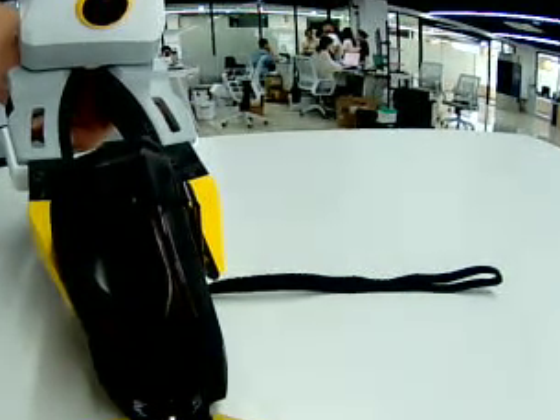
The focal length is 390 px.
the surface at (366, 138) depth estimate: 58.5 cm
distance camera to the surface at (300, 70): 508.7 cm
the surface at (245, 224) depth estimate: 27.7 cm
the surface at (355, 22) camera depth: 562.0 cm
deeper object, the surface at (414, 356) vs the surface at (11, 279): The surface at (11, 279)
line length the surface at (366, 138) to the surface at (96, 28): 47.6 cm
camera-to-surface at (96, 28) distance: 16.4 cm
